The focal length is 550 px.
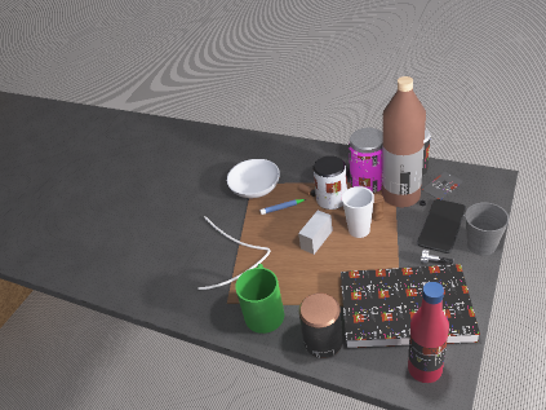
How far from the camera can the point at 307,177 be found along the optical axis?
4.626ft

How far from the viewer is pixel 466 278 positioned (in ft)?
3.69

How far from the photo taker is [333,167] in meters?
1.25

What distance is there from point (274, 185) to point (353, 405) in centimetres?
87.1

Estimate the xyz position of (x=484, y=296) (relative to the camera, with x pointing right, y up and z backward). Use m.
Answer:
(0.415, -0.179, -1.090)

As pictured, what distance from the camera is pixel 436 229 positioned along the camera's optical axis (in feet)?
4.00

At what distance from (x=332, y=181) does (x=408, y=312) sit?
34.3cm

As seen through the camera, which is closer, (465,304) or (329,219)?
(465,304)

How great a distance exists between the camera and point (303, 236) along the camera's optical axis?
1.20m

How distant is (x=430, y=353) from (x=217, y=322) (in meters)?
0.43

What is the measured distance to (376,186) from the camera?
1317mm

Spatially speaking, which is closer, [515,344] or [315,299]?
[315,299]

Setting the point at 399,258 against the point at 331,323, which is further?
the point at 399,258

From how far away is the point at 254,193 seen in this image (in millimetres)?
1333

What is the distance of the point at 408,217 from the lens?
1266 millimetres

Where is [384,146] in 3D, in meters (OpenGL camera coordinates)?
(0.242, 0.126, -1.207)

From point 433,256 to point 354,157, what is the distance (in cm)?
28.7
